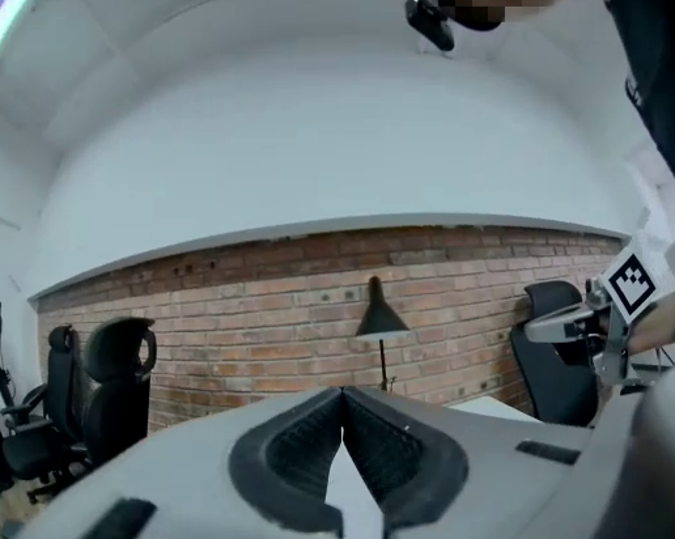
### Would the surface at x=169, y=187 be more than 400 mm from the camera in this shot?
yes

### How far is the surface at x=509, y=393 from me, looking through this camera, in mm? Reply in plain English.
From the viewpoint of this photo, the surface at x=509, y=393 is 579 mm away.

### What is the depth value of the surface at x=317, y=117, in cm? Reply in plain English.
Along the camera's viewing axis, the surface at x=317, y=117 is 73.6 cm out.

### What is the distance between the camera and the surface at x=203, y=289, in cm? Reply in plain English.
The surface at x=203, y=289 lies at roughly 71.1 cm from the camera.

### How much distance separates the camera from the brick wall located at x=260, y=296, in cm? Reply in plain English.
In camera coordinates, the brick wall located at x=260, y=296 has a depth of 70.1 cm.

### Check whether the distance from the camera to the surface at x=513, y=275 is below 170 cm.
yes

